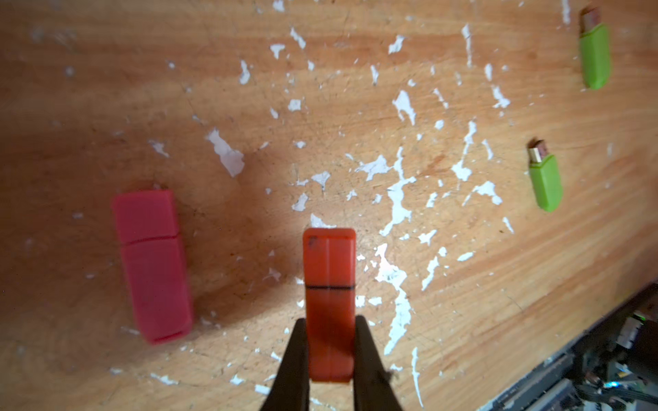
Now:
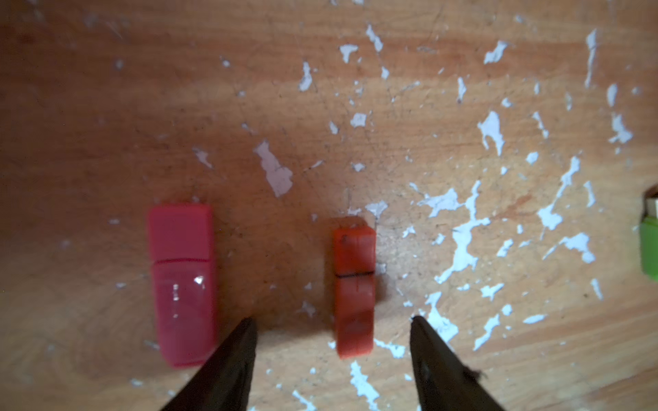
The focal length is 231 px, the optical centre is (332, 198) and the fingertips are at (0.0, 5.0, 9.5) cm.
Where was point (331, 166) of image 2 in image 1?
[277, 146]
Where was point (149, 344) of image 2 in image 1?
[126, 329]
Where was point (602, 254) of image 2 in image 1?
[507, 196]
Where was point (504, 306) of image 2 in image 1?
[440, 248]
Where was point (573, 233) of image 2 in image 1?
[482, 182]
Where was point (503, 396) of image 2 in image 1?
[453, 328]
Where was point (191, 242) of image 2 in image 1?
[157, 222]
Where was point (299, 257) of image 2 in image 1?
[259, 228]
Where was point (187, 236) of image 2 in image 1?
[152, 218]
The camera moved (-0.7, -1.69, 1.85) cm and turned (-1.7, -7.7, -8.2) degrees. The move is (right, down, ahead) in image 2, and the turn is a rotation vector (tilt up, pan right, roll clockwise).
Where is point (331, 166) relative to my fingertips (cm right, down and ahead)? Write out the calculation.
Same point in image 1: (277, 146)
Lens distortion: small
With the camera's turn undone = (277, 146) rotated by (1.7, 7.7, 8.2) degrees = (317, 135)
Shift in y = 135 − 166 = -31 px
Pixels from centre = 135 − 198 = -63 px
Depth = (focal length × move down − pixels from centre × move ahead) ÷ shift = (231 × (-1.69) − (-63) × 1.85) ÷ (-31) = (-390.39 − (-116.55)) ÷ (-31) = -273.84 ÷ (-31) = 8.8 cm
Right of the camera = (x − centre x) × depth ÷ focal length = (331 − 332) × 8.8 ÷ 231 = 0.0 cm
Down from the camera = (y − centre y) × depth ÷ focal length = (166 − 198) × 8.8 ÷ 231 = -1.2 cm
From the fingertips = (right, down, depth) − fingertips = (0.0, -1.2, 8.8) − (0.0, 5.0, 9.5) = (0.0, -6.2, -0.7) cm
Between the fingers? no
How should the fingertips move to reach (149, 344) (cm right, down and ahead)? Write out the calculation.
Same point in image 1: (126, 329)
Lens distortion: small
With the camera's turn undone = (126, 329) rotated by (1.7, 7.7, 8.2) degrees = (165, 282)
Shift in y = 282 − 344 = -62 px
Pixels from centre = 282 − 198 = 84 px
Depth = (focal length × move down − pixels from centre × move ahead) ÷ shift = (231 × (-1.69) − 84 × 1.85) ÷ (-62) = (-390.39 − 155.4) ÷ (-62) = -545.79 ÷ (-62) = 8.8 cm
Right of the camera ≈ -7.0 cm
Down from the camera ≈ 5.2 cm
From the fingertips = (right, down, depth) − fingertips = (-7.0, 5.2, 8.8) − (0.0, 5.0, 9.5) = (-7.0, 0.2, -0.7) cm
Between the fingers? no
